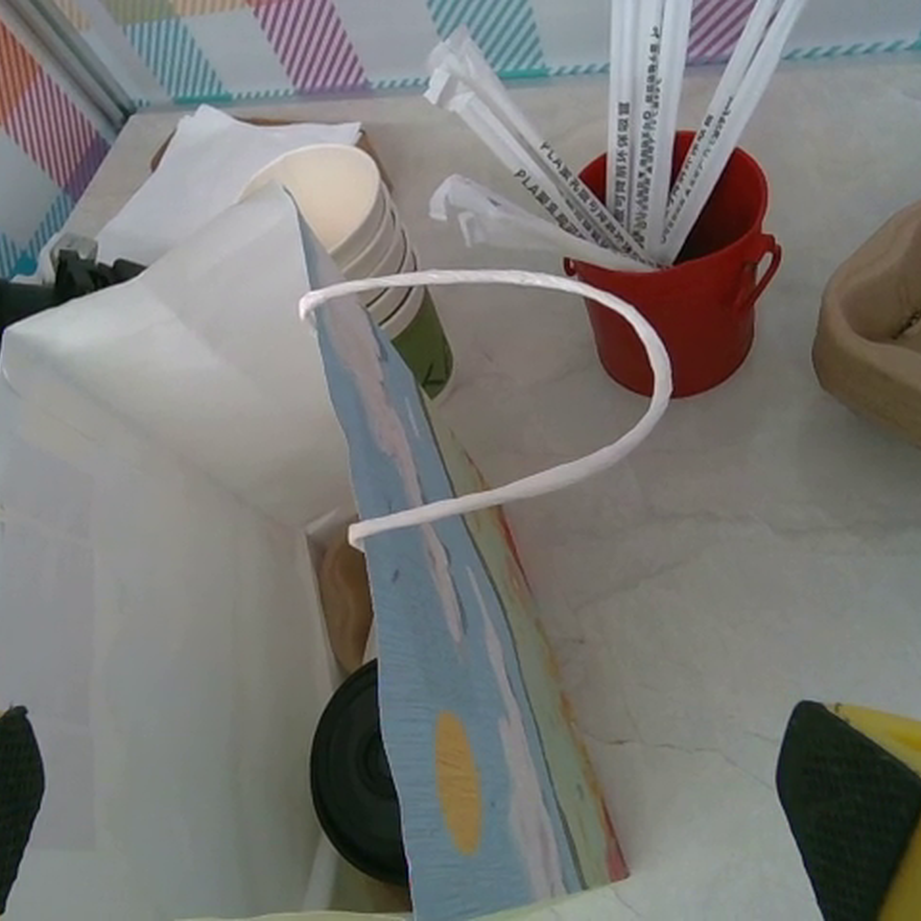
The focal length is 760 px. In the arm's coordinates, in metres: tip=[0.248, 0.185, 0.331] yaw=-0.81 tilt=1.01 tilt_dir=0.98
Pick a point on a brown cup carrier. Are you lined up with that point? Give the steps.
Brown cup carrier: at (918, 321)
Where the gripper would land, going straight down: (636, 848)
Error right in the picture ≈ 0.174 m
Error up in the picture ≈ 0.222 m
Picture right, in the arm's axes = (cos(yaw), sin(yaw)) = (cos(-0.81), sin(-0.81)) = (0.689, -0.724)
Picture up, in the arm's axes = (-sin(yaw), cos(yaw)) = (0.724, 0.689)
Move = error right × picture right + error up × picture up = 0.174 × (0.689, -0.724) + 0.222 × (0.724, 0.689) = (0.281, 0.027) m
Target = tip + move = (0.248, 0.185) + (0.281, 0.027) = (0.529, 0.212) m
Length of the move = √(0.281² + 0.027²) = 0.282 m
Lined up (within 0.02 m)? 0.282 ≥ 0.02, so no
